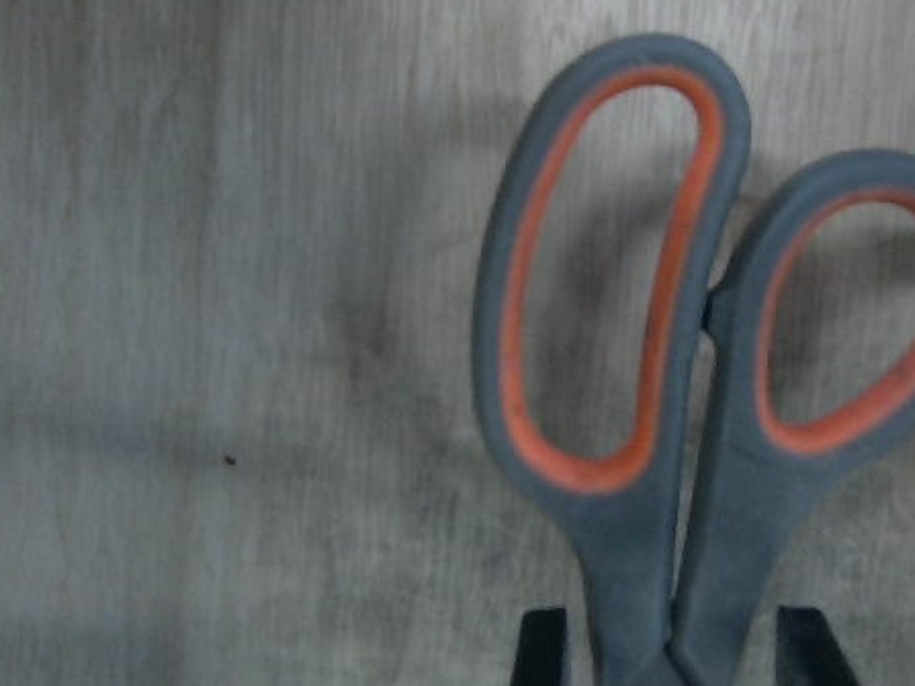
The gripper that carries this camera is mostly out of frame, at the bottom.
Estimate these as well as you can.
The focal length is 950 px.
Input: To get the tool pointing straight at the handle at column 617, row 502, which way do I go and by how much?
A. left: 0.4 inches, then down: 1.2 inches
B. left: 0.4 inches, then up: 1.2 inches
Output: B. left: 0.4 inches, then up: 1.2 inches
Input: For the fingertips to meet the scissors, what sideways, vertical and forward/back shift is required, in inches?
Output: left: 0.0 inches, then up: 0.0 inches, then forward: 0.2 inches
